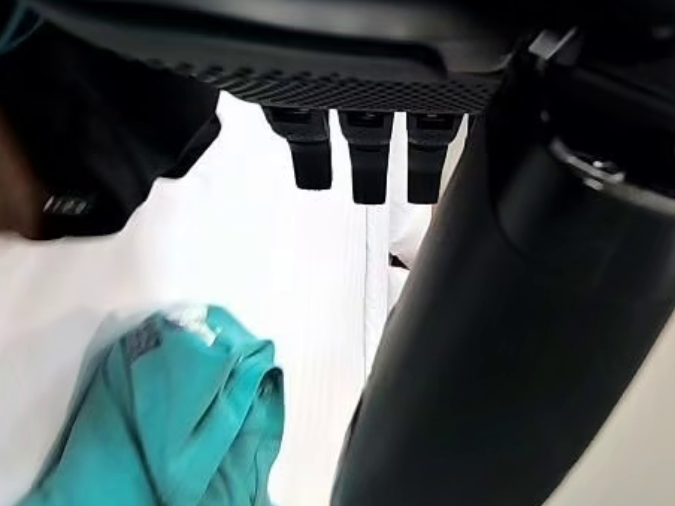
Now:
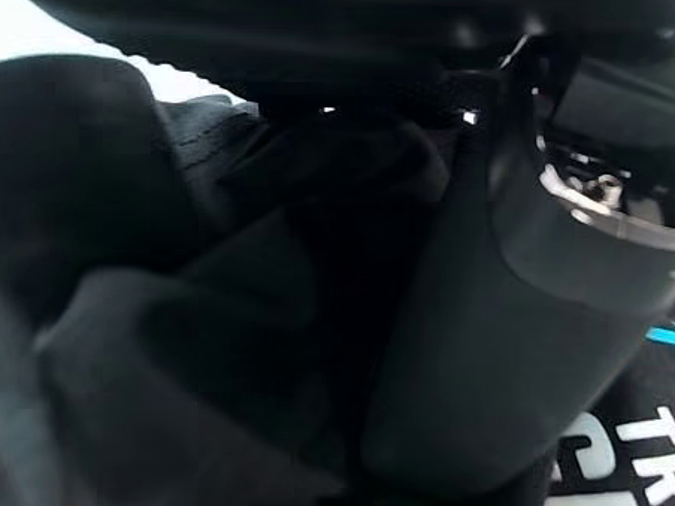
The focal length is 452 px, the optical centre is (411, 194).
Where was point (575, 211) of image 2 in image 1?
moved
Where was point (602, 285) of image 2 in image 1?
on the gripper
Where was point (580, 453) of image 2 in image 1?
out of view
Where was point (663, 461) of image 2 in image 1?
out of view
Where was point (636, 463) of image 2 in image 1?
out of view
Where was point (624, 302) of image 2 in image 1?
on the gripper
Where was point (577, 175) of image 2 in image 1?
on the gripper
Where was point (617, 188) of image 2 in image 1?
on the gripper
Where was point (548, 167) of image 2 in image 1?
moved
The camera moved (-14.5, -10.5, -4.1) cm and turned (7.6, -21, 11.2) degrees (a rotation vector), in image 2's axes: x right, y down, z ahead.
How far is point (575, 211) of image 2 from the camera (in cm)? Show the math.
In image 1: it moved, so can't triangulate
Estimated depth ≈ 5.5 cm
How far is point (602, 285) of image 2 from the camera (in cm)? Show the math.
In image 1: it moves with the camera, so can't triangulate
Estimated depth ≈ 6.0 cm
